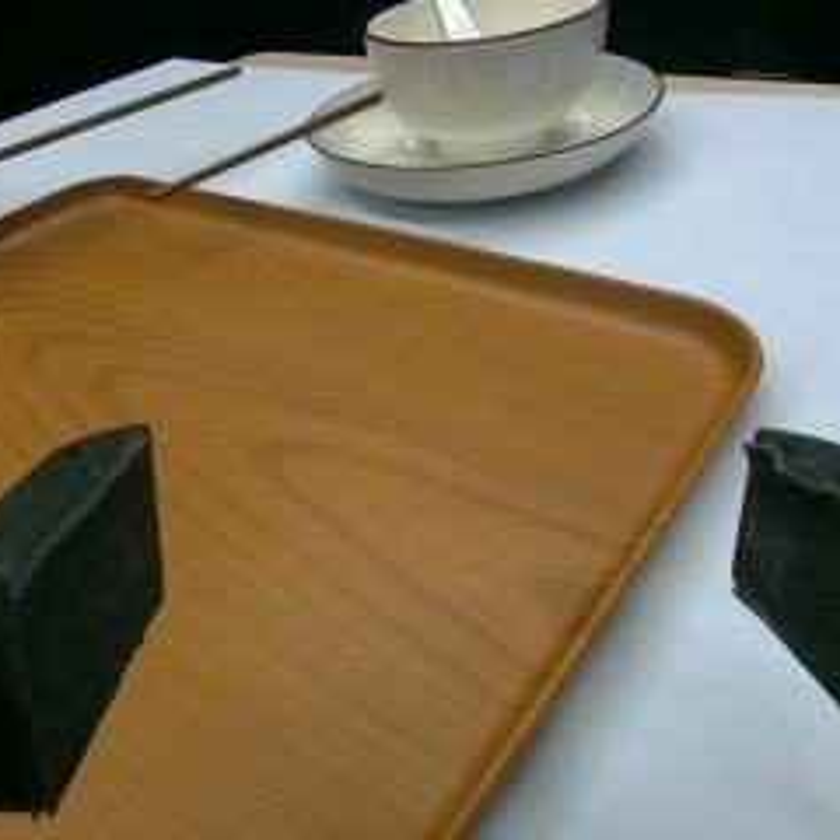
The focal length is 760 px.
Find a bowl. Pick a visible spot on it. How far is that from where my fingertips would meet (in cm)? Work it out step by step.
Where the fingertips would meet: pixel (440, 463), depth: about 11.2 cm
Bowl: pixel (481, 92), depth: about 33.6 cm
Ahead = object depth - fingertip depth = 33.6 - 11.2 = 22.4 cm
Right of the fingertips: about 3.6 cm
Down from the fingertips: about -15.1 cm
Total distance = sqrt(ahead^2 + right^2 + down^2) = sqrt(22.4^2 + 3.6^2 + (-15.1)^2) = 27.3 cm
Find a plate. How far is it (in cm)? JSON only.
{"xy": [428, 173], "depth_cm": 32.8}
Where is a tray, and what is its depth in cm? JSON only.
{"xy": [435, 411], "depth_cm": 24.1}
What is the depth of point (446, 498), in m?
0.211
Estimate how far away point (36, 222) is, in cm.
41.7
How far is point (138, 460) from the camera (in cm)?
8.6
